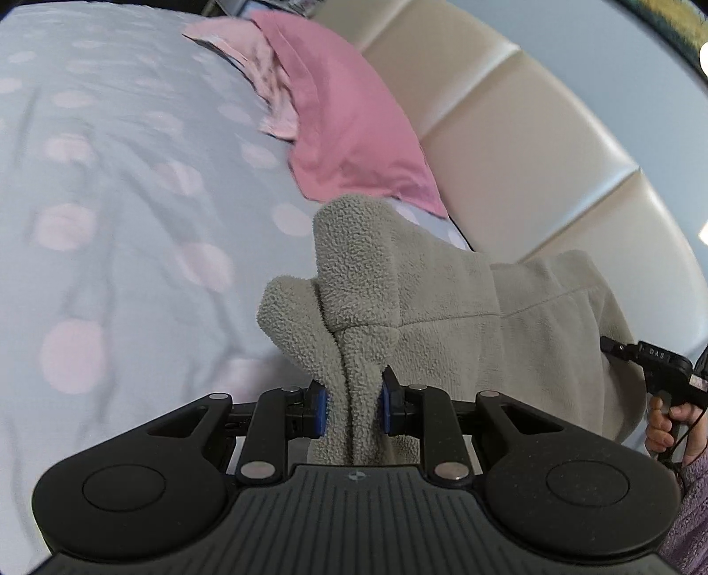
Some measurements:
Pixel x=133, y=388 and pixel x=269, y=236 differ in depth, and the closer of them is pixel x=133, y=388.
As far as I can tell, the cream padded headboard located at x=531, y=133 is 69.2cm from the camera.
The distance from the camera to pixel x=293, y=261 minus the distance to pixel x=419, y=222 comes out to -31.2cm.
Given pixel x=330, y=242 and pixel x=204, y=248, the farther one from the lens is pixel x=204, y=248.
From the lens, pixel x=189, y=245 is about 33.7cm away.
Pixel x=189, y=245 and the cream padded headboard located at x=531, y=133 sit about 82.2cm from each other.
